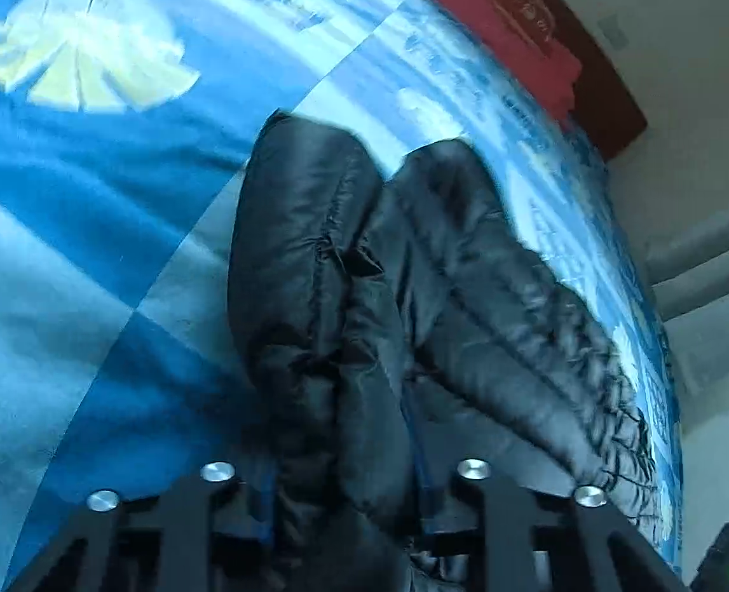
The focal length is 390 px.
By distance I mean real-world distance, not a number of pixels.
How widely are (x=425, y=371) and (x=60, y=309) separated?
0.135 metres

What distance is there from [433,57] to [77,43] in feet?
1.711

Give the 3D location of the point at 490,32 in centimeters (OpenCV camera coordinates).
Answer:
(40.9, -83.4, 97.9)

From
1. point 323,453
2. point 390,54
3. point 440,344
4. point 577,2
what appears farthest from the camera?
point 577,2

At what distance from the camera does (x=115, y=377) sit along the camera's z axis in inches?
4.19

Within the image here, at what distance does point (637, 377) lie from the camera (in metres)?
0.580

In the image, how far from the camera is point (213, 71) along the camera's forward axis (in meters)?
0.187

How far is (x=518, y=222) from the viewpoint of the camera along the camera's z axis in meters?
0.413

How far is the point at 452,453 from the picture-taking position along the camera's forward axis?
8.7cm

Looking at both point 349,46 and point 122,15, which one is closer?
point 122,15

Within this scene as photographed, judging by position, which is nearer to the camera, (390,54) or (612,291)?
(390,54)

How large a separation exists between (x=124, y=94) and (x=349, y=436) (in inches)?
7.05

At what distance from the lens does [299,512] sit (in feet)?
0.289

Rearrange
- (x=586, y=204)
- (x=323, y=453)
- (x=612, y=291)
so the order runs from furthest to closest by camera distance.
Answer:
(x=586, y=204) → (x=612, y=291) → (x=323, y=453)

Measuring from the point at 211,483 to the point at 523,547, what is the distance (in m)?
0.062

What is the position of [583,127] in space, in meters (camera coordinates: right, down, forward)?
(1.014, -0.770, 1.459)

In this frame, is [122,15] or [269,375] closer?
[269,375]

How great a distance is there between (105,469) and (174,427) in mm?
29

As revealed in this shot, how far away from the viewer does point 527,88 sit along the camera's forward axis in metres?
1.062

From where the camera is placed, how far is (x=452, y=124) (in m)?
0.406

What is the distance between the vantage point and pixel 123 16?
0.156 meters

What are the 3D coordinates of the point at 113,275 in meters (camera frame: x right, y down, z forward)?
(-0.088, -0.008, 0.117)

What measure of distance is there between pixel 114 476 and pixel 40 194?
0.344 feet
